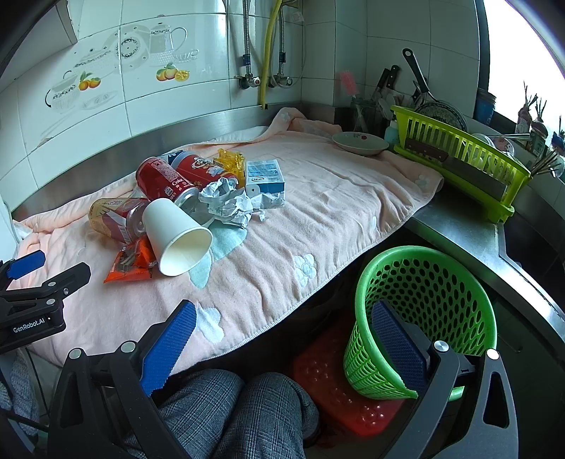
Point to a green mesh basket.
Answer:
(420, 318)

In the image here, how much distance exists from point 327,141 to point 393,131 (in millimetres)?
225

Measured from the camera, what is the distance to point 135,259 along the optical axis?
0.21m

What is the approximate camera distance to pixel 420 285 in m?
0.37

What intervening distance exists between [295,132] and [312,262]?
0.57 metres

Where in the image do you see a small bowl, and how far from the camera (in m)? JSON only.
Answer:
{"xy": [360, 143], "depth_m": 0.626}

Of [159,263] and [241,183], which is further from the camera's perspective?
[241,183]

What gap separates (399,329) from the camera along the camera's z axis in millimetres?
77

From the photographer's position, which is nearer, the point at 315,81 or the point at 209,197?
the point at 209,197

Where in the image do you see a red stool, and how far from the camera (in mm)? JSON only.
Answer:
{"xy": [335, 388], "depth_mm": 376}

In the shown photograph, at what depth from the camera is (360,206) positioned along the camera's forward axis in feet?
1.20

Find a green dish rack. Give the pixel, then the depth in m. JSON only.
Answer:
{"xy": [459, 159], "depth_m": 0.365}

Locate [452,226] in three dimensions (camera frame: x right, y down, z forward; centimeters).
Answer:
(34.9, -2.9, 34.5)

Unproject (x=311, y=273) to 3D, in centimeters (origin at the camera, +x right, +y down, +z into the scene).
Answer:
(3.9, 4.3, 28.4)

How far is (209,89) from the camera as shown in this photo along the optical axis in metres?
0.52

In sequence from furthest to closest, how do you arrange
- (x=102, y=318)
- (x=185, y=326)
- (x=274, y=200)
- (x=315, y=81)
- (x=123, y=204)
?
(x=315, y=81)
(x=274, y=200)
(x=123, y=204)
(x=102, y=318)
(x=185, y=326)

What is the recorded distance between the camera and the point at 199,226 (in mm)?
233

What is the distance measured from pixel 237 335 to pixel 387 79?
3.194 feet

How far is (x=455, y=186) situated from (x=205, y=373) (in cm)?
70.5

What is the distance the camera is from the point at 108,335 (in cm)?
17.4

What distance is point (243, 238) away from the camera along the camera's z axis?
0.30 m

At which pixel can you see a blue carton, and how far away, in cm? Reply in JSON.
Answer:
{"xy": [265, 175], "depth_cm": 36.8}
